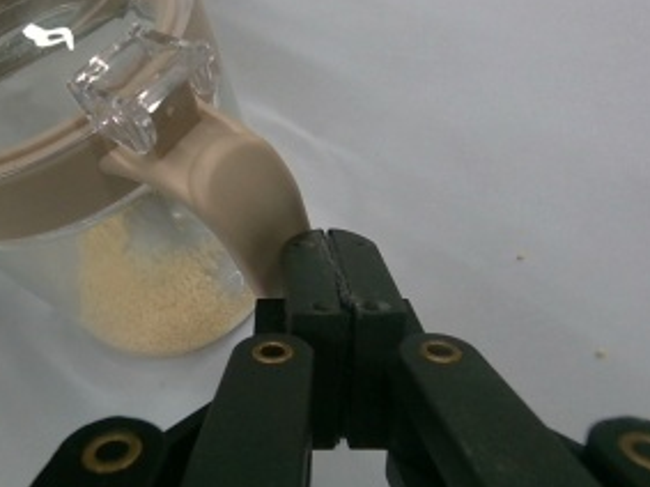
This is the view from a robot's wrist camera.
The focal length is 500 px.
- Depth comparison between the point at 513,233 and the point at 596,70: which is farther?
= point at 596,70
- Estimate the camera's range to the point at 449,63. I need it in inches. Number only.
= 8.4
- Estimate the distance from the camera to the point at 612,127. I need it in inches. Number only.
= 7.3
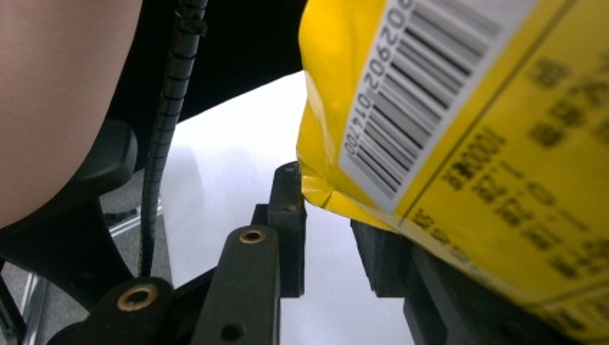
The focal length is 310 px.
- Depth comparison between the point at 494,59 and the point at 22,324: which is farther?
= point at 22,324
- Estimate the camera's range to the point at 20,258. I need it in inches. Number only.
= 11.0
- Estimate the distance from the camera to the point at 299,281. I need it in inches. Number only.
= 3.4
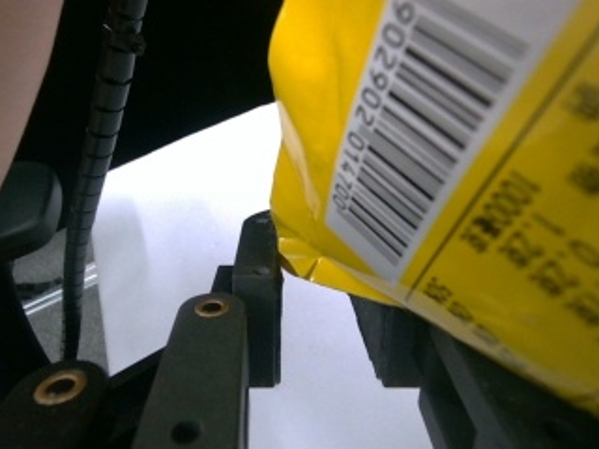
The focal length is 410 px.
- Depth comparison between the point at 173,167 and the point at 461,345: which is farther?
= point at 173,167
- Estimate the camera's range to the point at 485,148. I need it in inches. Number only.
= 1.9
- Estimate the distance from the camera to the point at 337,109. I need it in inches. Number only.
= 2.5
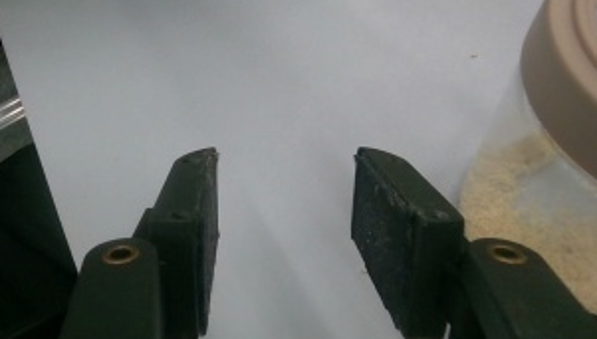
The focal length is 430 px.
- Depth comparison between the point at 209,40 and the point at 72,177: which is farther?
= point at 209,40
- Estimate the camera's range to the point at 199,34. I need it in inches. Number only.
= 9.8
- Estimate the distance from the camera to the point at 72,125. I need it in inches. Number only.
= 8.8
